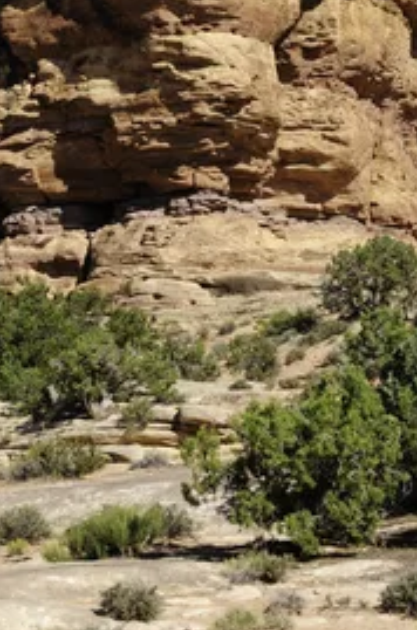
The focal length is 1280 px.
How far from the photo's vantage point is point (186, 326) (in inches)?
1453

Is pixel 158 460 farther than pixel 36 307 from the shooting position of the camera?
No

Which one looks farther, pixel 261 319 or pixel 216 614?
pixel 261 319

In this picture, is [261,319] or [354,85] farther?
[354,85]

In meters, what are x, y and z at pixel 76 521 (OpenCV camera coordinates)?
(-1.84, 2.87, 18.19)

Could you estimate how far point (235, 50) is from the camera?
41014 mm

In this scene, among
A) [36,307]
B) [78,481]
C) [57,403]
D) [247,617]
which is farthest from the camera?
[36,307]

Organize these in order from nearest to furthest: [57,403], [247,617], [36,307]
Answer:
[247,617], [57,403], [36,307]

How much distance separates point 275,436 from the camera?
1626 centimetres

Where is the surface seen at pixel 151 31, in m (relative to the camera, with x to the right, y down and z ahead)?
(-1.87, -9.19, 41.11)

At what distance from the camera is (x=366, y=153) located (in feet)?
147

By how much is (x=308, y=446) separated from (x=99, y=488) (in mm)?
4781

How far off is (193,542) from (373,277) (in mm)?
19170

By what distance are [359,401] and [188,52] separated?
2559 cm

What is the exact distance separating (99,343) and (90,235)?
15.2 metres

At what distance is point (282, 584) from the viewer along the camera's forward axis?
47.4 ft

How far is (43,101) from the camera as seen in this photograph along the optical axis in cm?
4360

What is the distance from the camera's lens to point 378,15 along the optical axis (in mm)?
45017

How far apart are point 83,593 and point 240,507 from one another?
10.5 feet

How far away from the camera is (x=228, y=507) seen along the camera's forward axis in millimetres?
17534

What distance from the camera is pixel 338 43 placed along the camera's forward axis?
143 ft

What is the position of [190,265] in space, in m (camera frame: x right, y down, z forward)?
(-0.55, -1.56, 40.34)

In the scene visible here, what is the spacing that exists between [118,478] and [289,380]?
922 centimetres
